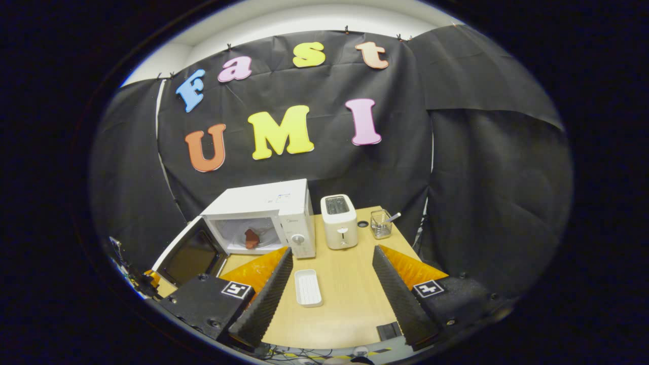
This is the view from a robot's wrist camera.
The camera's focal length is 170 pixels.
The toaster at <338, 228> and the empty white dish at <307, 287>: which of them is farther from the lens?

the toaster

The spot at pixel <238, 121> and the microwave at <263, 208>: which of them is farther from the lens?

the spot at pixel <238, 121>

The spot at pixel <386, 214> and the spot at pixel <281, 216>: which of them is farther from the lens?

the spot at pixel <386, 214>

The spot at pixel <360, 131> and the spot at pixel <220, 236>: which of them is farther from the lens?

the spot at pixel <360, 131>

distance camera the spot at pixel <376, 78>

about 71.7 cm

